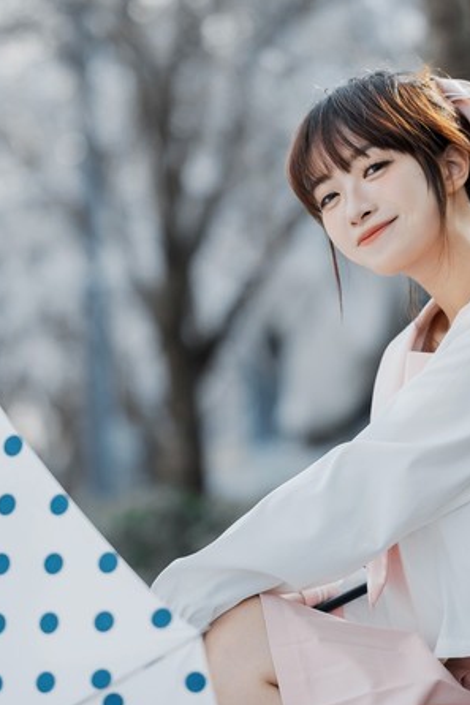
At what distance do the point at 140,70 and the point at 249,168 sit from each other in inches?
117

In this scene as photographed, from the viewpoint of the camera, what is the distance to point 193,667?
7.00 feet

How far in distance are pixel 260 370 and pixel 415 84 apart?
18.2 m

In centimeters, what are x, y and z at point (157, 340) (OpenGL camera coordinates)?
(-60, 9, -1300)

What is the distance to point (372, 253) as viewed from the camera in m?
2.94

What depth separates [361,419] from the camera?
16.8m

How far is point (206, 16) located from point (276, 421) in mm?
8716

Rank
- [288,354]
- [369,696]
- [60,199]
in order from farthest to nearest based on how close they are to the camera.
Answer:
[288,354], [60,199], [369,696]

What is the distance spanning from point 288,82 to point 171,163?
2165mm

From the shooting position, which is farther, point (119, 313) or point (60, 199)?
point (119, 313)

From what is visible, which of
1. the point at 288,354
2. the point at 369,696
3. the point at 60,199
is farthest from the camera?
the point at 288,354

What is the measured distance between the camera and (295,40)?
13.7m

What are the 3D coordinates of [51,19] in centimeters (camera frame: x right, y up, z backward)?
(-145, 263, -1317)

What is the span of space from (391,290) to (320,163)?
1266cm

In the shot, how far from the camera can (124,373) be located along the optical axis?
1981 cm

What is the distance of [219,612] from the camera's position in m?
2.69

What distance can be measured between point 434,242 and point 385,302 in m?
13.4

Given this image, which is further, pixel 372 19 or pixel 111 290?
pixel 111 290

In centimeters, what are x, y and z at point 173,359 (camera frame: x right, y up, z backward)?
(-47, -5, -1275)

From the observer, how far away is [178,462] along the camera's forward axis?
13189 millimetres

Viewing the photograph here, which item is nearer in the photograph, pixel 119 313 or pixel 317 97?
pixel 317 97

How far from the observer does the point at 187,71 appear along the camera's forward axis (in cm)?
1352

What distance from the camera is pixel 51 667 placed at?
7.20 feet
